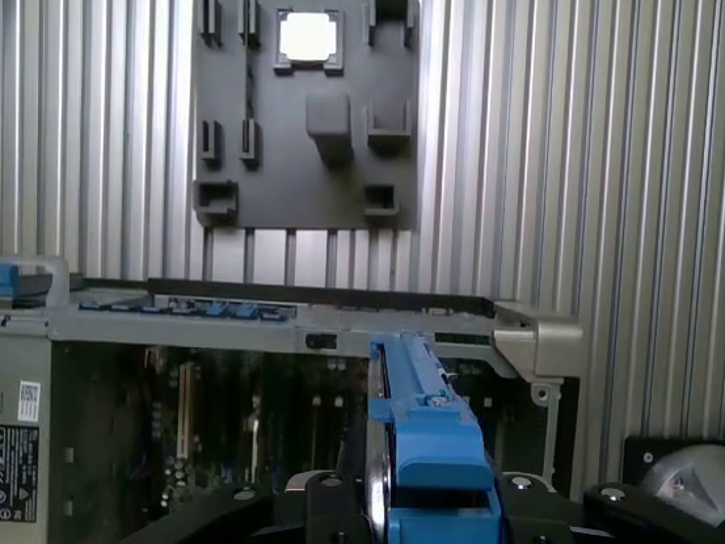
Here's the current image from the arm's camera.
What depth would a depth sensor at the camera report for the surface at (450, 55)?
Roughly 50 cm from the viewpoint.
What's the depth of the disk at (424, 417) in this frame?
Maybe 12 cm.
what's the real distance the surface at (3, 222) to the disk at (424, 417)
My estimate is 52 cm.
How far is the surface at (167, 323) from the surface at (274, 98)?
26 cm
Which sits closer to the camera, the surface at (3, 222) or the surface at (167, 323), in this frame?
The surface at (167, 323) is closest.
